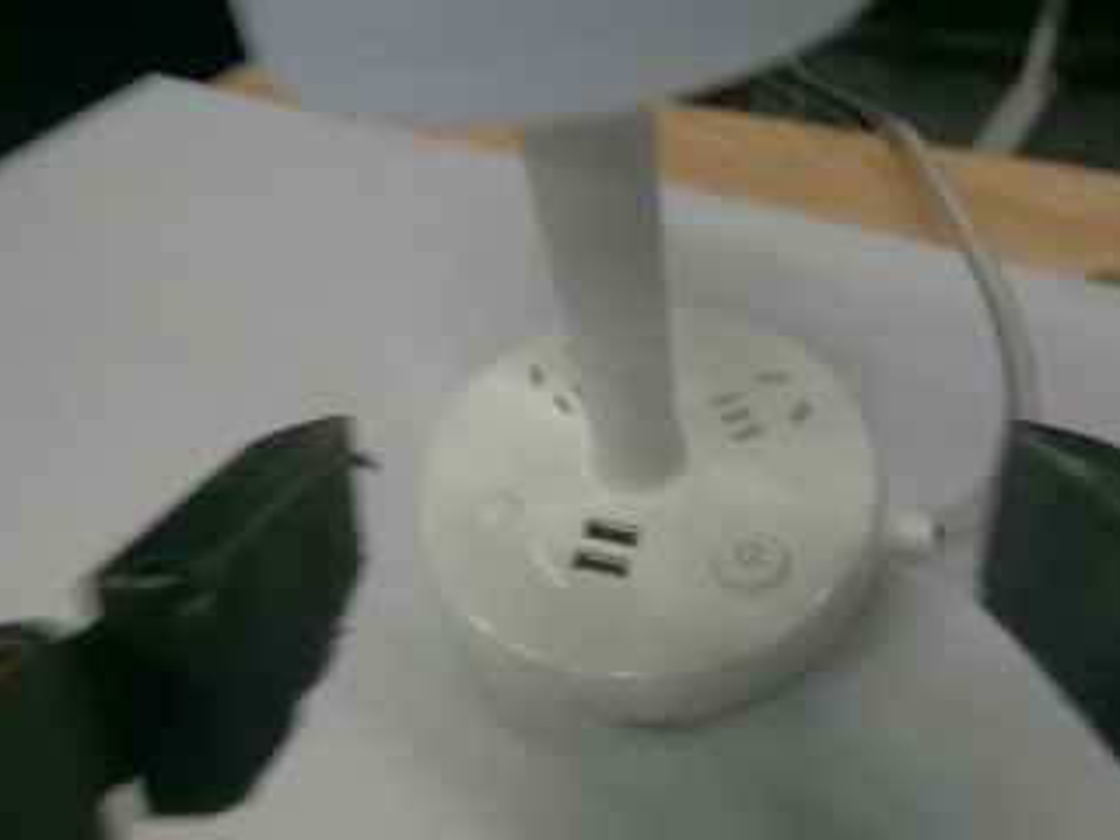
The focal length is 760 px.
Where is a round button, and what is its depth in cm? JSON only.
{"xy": [750, 558], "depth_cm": 16.8}
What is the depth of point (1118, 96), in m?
1.549
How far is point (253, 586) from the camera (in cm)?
6.5
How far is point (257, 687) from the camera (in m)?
0.066
